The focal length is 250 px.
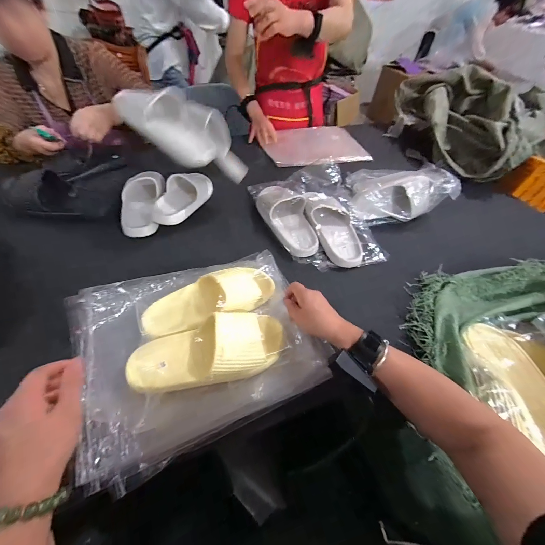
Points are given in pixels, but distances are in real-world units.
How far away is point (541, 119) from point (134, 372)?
1.629 metres

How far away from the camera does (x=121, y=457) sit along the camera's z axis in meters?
0.355

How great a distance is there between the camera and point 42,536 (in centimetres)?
22.2

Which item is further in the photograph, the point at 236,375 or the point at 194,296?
the point at 194,296

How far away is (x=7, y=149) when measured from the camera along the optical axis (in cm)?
74.6

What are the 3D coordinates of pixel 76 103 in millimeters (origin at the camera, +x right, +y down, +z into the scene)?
(-682, -589, 875)

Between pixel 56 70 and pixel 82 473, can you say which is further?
pixel 56 70

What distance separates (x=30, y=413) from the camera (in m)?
0.244

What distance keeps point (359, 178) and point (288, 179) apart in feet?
0.724

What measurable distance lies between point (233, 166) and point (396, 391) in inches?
23.14

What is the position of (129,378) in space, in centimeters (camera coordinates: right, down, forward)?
(-22.3, 16.5, 39.2)

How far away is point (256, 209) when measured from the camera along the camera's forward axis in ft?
2.367

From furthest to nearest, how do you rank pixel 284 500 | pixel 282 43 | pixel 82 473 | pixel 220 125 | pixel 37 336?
pixel 282 43
pixel 220 125
pixel 37 336
pixel 284 500
pixel 82 473

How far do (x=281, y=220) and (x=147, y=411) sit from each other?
0.494 meters

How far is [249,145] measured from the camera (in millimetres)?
969

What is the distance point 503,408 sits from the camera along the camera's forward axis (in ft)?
1.314

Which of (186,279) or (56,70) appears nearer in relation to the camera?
(186,279)

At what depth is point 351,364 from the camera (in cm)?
36.0

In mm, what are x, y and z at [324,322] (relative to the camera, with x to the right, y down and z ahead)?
(85, 81, 411)

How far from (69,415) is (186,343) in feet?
0.621

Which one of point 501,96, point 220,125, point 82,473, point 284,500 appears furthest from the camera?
point 501,96

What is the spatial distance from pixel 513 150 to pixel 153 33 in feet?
5.656

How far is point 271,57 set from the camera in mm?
864
